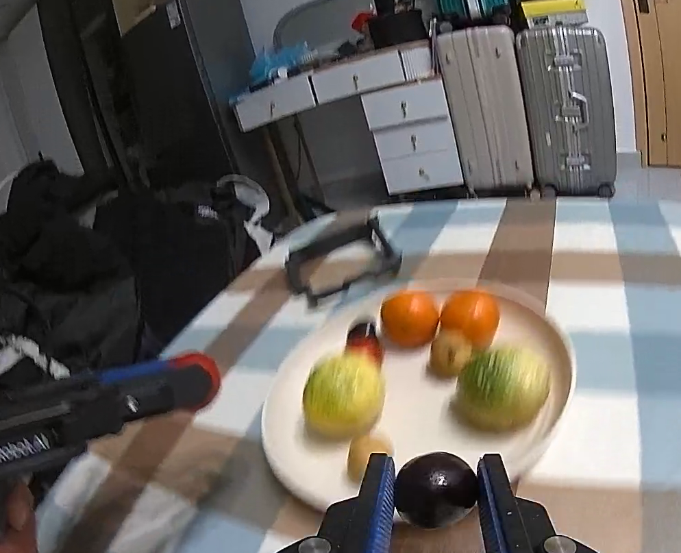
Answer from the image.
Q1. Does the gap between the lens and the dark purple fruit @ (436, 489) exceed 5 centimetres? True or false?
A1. True

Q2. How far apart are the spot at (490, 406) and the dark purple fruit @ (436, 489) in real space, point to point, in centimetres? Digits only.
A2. 11.7

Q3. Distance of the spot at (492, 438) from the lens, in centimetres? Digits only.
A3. 22.3

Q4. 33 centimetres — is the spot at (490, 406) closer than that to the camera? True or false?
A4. True

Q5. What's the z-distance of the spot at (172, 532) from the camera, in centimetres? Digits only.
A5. 23.9

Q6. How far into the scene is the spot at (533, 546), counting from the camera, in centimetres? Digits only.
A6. 6.5

